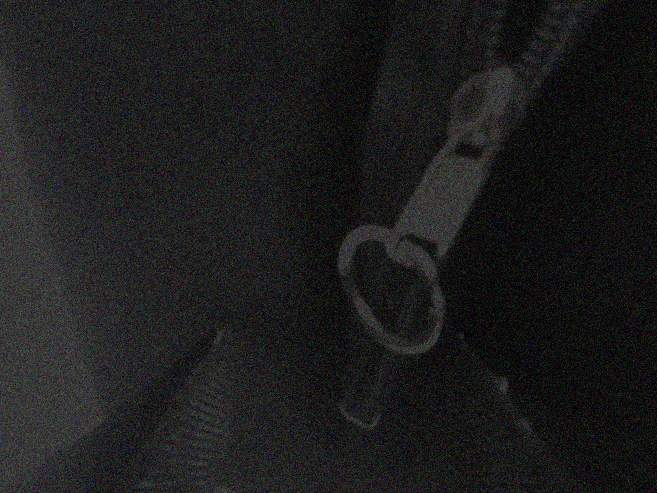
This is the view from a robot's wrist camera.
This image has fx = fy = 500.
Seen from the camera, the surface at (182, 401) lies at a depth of 8.6 cm.
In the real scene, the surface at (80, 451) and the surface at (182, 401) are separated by 1.8 cm, point to point.
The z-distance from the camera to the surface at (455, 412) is 10.5 cm.
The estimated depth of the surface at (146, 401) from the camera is 8.7 cm.
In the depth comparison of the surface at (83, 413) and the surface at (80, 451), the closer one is the surface at (80, 451).
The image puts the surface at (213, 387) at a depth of 9.9 cm.
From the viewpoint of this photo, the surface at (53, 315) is 19.0 cm away.
